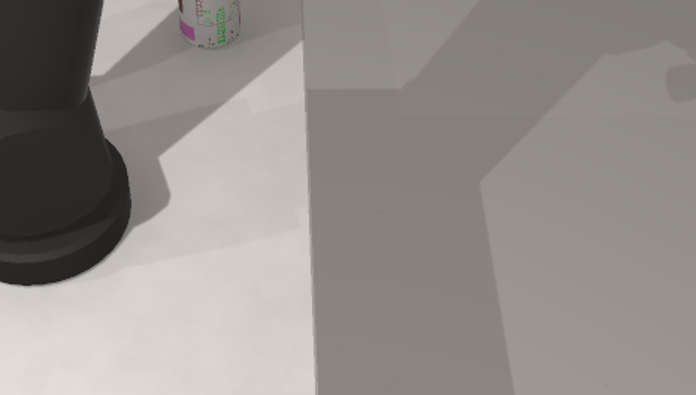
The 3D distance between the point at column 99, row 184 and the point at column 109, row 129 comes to 154 millimeters.
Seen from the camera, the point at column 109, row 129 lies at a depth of 939 millimeters.
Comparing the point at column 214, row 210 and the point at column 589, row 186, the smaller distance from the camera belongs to the point at column 214, row 210.
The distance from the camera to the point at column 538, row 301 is 1903 millimeters.
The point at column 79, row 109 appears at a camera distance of 771 millimeters.
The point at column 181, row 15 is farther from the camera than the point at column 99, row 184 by 193 millimeters.
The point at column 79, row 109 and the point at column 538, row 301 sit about 1247 millimeters from each other.
